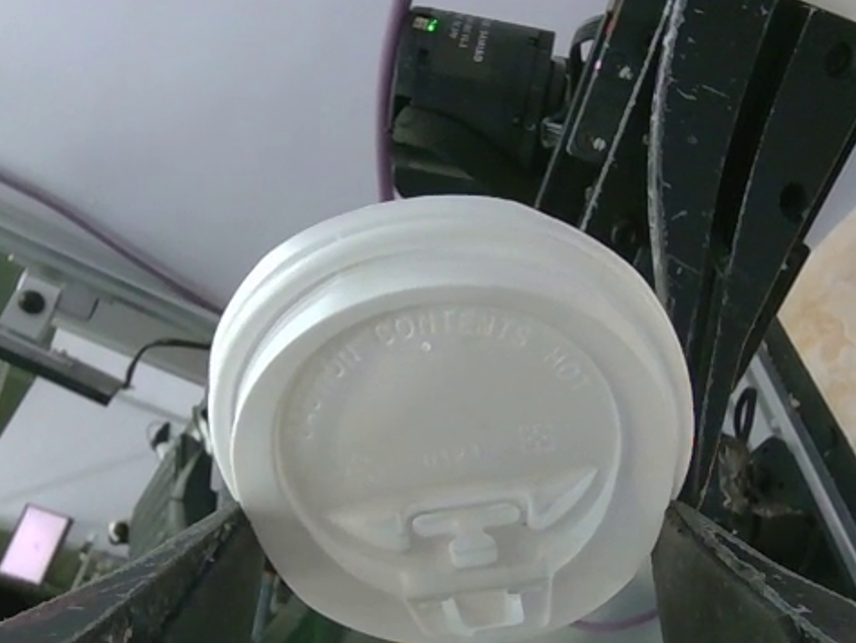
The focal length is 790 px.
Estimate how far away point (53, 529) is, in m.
3.515
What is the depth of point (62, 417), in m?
3.626
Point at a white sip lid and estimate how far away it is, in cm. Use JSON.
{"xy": [449, 399], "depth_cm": 12.7}
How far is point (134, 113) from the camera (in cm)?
65.2
